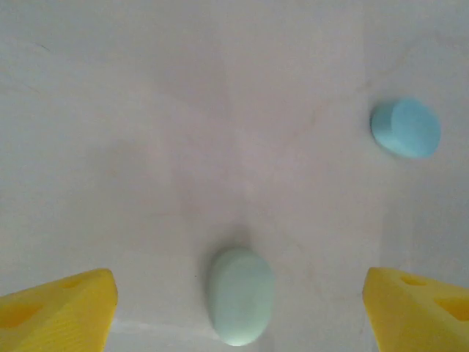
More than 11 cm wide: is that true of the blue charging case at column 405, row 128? No.
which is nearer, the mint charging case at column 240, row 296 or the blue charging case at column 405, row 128 mint charging case
